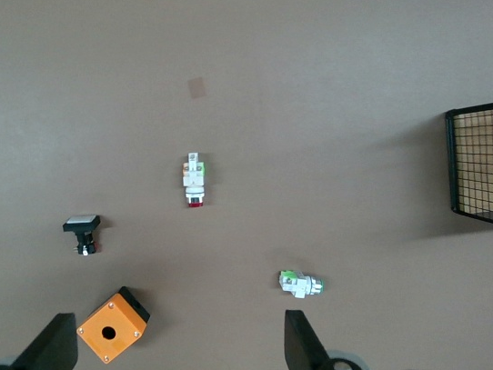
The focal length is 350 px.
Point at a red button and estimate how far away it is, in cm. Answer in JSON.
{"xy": [195, 182], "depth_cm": 53.0}
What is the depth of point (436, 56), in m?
0.517
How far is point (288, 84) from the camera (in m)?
0.535
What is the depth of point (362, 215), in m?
0.548
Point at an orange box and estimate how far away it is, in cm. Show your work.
Position in the image: (112, 325)
Opposite edges: (99, 308), (131, 345)
Size in pixels = √((131 - 99)² + (345 - 308)²) = 49 px
Physical size ≈ 7.4 cm
Depth = focal length · physical size / size in pixels = 350 · 7.4 / 49 = 52.9 cm
